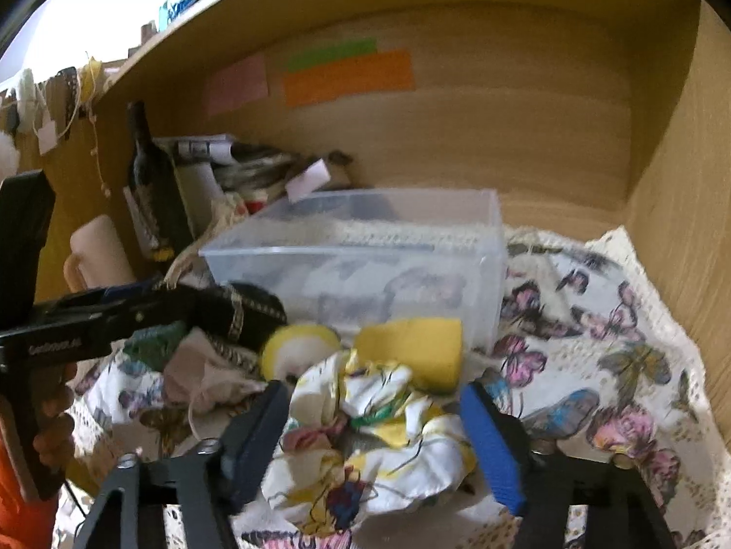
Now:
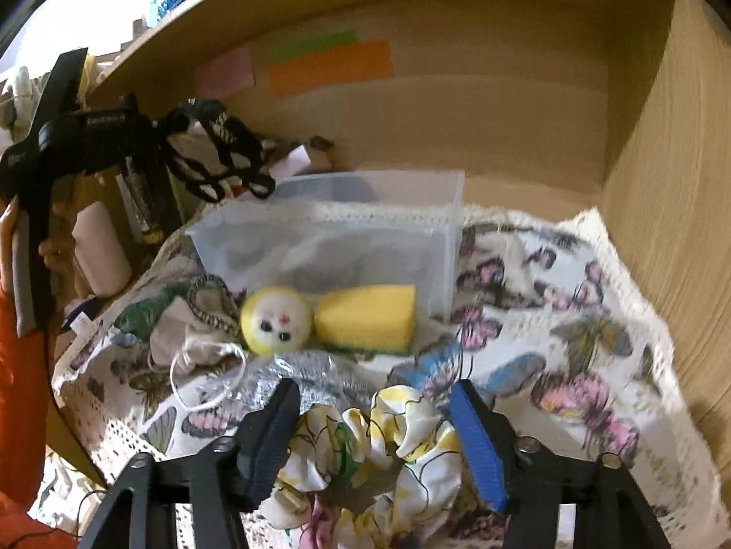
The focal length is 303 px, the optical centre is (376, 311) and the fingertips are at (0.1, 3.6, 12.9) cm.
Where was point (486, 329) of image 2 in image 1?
[531, 362]
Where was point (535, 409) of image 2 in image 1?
[588, 447]
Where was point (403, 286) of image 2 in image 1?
[448, 318]
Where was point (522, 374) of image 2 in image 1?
[579, 413]
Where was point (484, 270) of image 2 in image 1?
[520, 295]
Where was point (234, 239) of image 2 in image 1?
[249, 260]
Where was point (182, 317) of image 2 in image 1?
[202, 351]
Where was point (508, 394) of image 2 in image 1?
[567, 436]
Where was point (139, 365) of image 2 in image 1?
[151, 399]
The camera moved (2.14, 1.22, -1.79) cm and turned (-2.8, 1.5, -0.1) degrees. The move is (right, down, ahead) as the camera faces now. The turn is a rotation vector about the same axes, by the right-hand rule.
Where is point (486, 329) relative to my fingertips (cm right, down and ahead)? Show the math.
Same point in image 1: (531, 362)
Lens distortion: too large to triangulate
Estimated depth ≈ 20.9 cm
Right of the camera ≈ 8.0 cm
Down from the camera ≈ 1.3 cm
Offset = (right, down, depth) − fingertips = (8.0, 1.3, 20.9) − (0.1, 3.6, 12.9) = (7.9, -2.3, 8.0) cm
Between the fingers? no
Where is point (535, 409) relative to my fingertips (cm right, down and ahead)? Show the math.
Same point in image 1: (588, 447)
Lens distortion: too large to triangulate
Estimated depth ≈ 13.7 cm
Right of the camera ≈ 8.3 cm
Down from the camera ≈ 5.2 cm
Offset = (right, down, depth) − fingertips = (8.3, 5.2, 13.7) − (0.1, 3.6, 12.9) = (8.2, 1.6, 0.8) cm
Between the fingers? no
